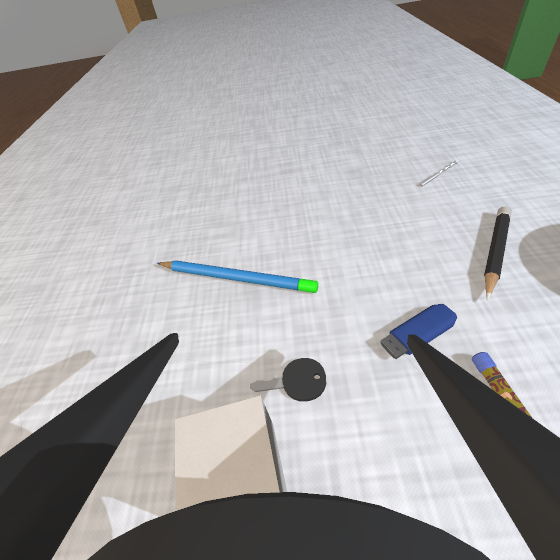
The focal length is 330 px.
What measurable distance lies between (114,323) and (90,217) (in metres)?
0.162

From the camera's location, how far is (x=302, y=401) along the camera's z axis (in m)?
0.191

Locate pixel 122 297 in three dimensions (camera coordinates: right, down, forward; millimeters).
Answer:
(-128, 14, 265)

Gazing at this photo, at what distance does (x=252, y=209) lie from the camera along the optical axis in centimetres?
32.3

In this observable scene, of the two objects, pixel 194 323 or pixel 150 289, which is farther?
pixel 150 289

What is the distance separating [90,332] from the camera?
0.245m

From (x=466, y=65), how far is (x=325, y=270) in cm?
47.1

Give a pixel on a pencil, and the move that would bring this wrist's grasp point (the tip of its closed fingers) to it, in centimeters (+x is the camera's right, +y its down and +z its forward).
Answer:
(497, 249), offset (15.2, -5.0, 8.3)

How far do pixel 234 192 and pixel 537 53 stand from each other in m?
2.409

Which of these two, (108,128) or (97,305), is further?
(108,128)

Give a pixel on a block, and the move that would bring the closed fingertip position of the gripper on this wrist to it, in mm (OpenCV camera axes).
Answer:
(226, 454), offset (-28, 46, -15)

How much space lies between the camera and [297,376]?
198mm

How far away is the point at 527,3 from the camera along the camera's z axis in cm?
167.2

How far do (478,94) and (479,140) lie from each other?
12.6 centimetres

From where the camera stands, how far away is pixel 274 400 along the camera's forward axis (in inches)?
7.62

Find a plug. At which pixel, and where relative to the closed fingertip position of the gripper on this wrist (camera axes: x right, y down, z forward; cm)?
(420,326), offset (8.2, 0.1, 4.9)

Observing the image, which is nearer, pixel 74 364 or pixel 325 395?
pixel 325 395

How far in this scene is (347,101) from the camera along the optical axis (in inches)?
18.34

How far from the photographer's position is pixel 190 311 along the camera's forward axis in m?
0.247

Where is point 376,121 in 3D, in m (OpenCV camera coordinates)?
(0.122, -0.200, 0.414)

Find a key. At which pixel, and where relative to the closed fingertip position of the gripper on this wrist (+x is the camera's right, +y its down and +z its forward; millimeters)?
(297,380), offset (5, 33, 42)

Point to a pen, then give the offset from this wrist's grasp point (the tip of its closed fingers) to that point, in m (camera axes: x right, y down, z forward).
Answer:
[243,276], offset (-0.034, -0.030, 0.099)
